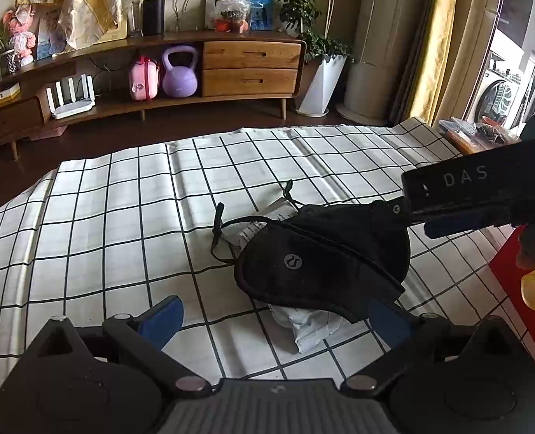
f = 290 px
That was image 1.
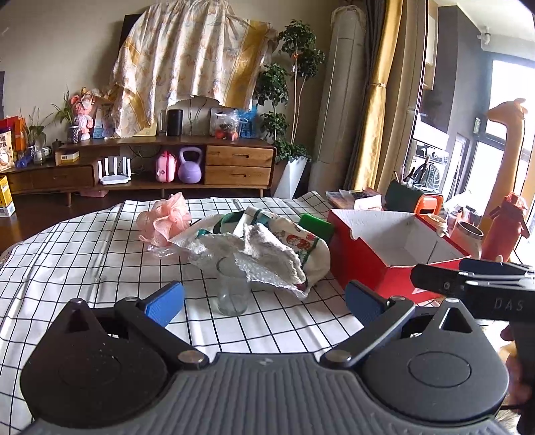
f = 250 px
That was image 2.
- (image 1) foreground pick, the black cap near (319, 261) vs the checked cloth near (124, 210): the black cap
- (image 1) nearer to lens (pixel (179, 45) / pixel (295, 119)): pixel (179, 45)
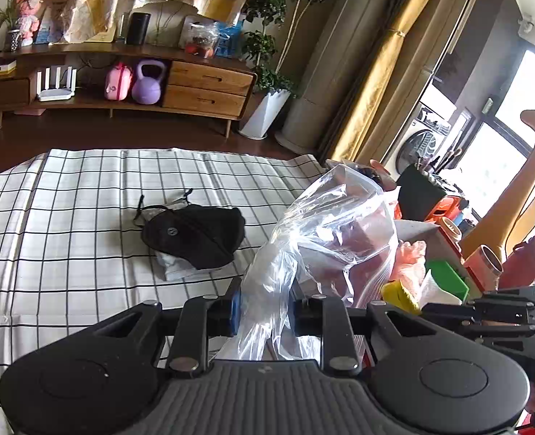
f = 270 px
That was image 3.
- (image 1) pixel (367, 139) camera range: 431 millimeters
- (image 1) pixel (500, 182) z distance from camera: 104 millimeters
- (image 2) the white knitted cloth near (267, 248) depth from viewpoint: 325 millimeters
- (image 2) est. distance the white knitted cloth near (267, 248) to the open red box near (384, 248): 408 millimeters
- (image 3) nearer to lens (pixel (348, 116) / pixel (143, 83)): pixel (143, 83)
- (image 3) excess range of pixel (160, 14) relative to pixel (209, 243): 906 millimeters
